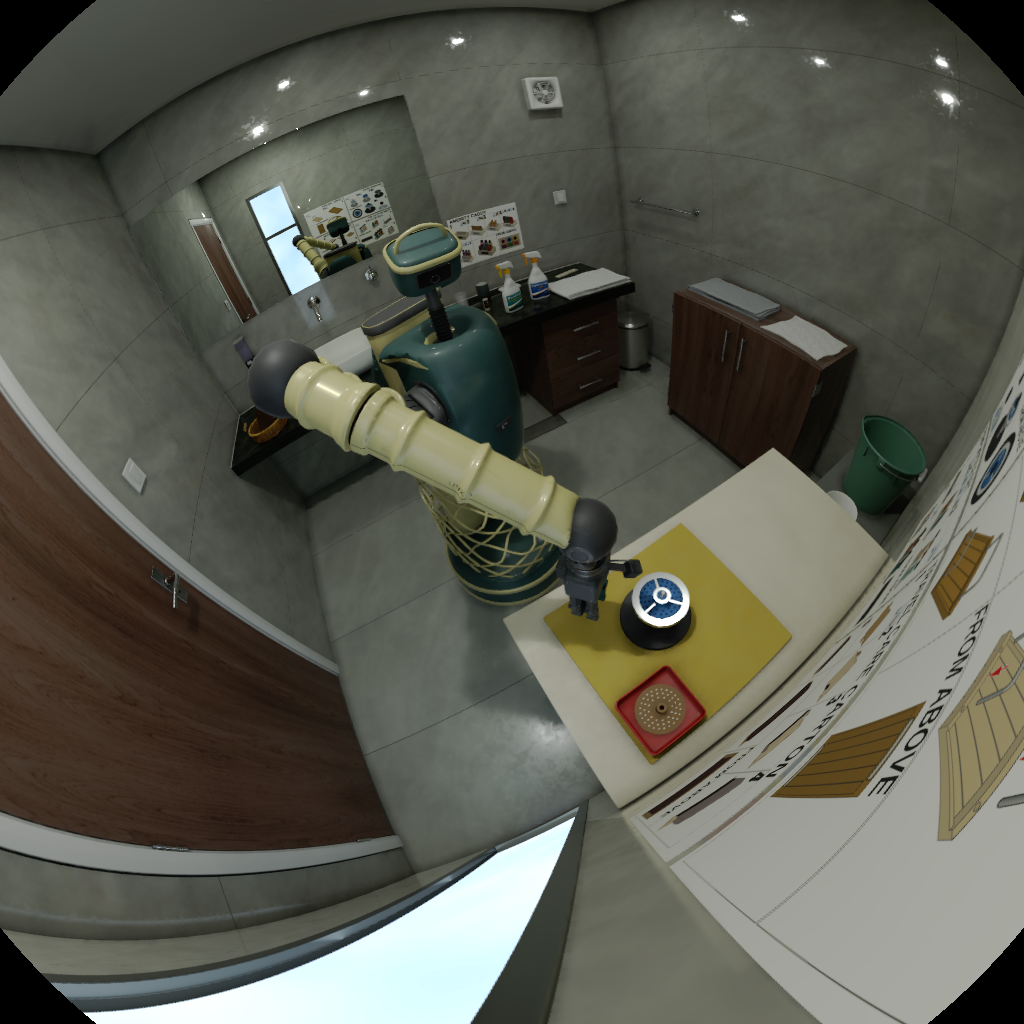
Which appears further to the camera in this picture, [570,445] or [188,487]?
[570,445]

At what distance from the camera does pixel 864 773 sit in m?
0.102

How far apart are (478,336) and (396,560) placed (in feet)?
4.515

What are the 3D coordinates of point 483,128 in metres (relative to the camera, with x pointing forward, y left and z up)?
(1.384, 0.149, 2.002)

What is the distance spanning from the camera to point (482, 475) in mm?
467

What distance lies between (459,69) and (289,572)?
2.713 meters

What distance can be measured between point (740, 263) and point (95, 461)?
2.747 metres

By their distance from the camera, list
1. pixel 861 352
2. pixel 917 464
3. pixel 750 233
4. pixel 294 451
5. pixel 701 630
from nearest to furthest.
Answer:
pixel 701 630 < pixel 917 464 < pixel 861 352 < pixel 750 233 < pixel 294 451

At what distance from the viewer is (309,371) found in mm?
448

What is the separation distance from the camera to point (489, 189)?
5.461 feet

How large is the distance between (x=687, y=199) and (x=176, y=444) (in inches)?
106.70

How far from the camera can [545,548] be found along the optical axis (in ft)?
5.312

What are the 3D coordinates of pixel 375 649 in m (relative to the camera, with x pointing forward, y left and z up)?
(1.706, 0.637, -0.642)

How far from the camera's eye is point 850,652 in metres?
0.334

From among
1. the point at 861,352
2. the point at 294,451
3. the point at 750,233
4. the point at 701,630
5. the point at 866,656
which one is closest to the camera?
the point at 866,656

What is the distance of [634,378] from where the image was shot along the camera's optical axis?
8.428ft

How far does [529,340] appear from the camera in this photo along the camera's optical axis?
7.132 ft

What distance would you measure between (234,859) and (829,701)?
43.10 inches

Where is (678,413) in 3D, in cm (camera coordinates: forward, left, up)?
(222.8, -101.4, 60.0)

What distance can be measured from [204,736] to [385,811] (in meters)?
0.899

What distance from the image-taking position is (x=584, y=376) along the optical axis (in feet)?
7.578

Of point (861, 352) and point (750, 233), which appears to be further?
point (750, 233)

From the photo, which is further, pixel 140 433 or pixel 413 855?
pixel 413 855
